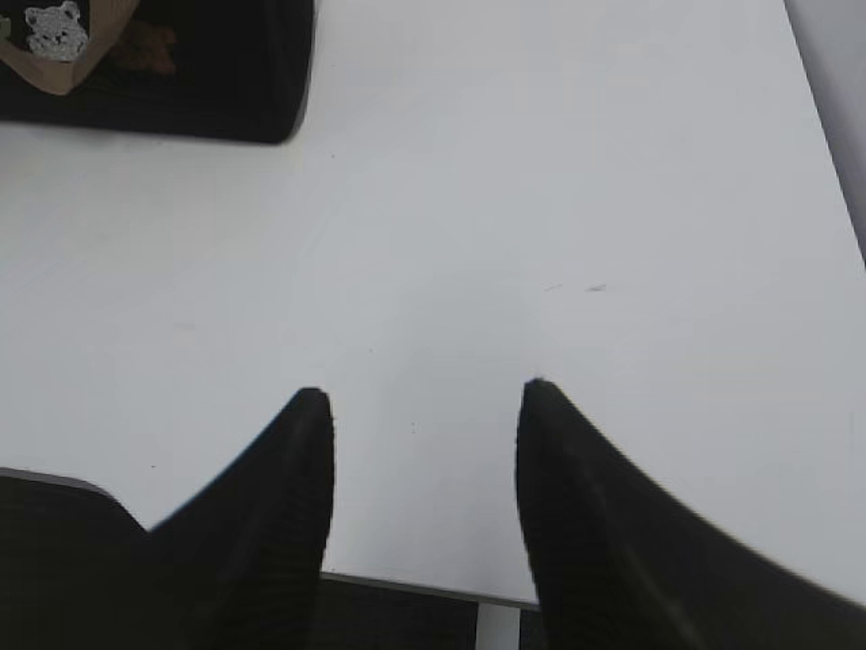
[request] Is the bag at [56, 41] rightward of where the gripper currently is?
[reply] No.
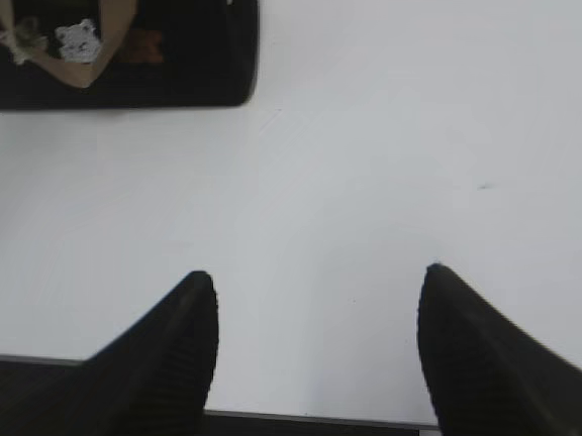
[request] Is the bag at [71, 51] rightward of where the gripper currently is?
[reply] No.
